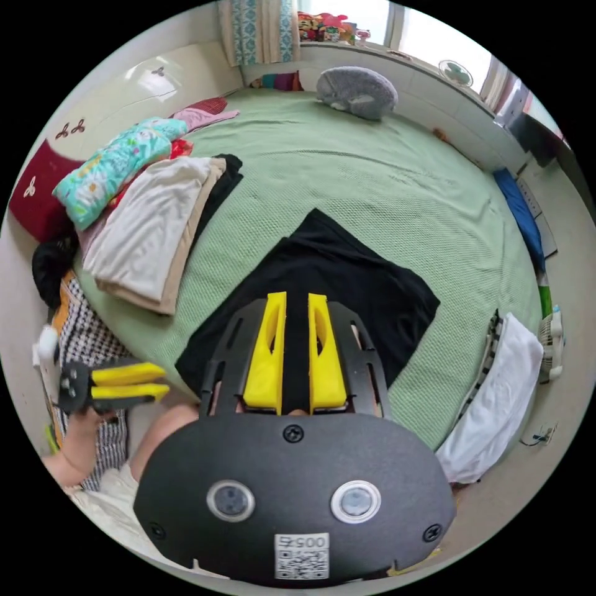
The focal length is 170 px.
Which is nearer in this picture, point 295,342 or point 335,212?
point 295,342

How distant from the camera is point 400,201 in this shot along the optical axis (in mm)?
360

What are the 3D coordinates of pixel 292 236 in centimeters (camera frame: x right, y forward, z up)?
(-0.9, 33.0, 12.7)

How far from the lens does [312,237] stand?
331 millimetres

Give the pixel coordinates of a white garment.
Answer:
(496, 385)

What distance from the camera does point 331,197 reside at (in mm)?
355

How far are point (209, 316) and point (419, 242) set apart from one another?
479 millimetres

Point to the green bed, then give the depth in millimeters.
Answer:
(372, 174), 391 millimeters

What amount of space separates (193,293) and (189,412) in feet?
0.79

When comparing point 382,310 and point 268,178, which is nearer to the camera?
point 382,310

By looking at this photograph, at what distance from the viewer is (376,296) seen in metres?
0.29

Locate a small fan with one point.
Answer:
[551, 347]

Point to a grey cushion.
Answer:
(357, 93)

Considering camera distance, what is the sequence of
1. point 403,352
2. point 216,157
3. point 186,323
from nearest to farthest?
point 403,352 → point 186,323 → point 216,157

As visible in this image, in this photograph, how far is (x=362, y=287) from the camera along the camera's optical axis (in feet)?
0.99

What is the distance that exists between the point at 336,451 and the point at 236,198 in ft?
1.49

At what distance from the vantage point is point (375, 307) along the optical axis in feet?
0.95

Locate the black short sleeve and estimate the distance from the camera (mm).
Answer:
[335,273], 310 mm

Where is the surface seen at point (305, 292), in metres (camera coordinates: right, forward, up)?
(0.015, 0.300, 0.014)

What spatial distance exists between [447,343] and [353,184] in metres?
0.43

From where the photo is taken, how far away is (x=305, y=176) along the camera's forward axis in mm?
376

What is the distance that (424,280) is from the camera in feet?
0.98
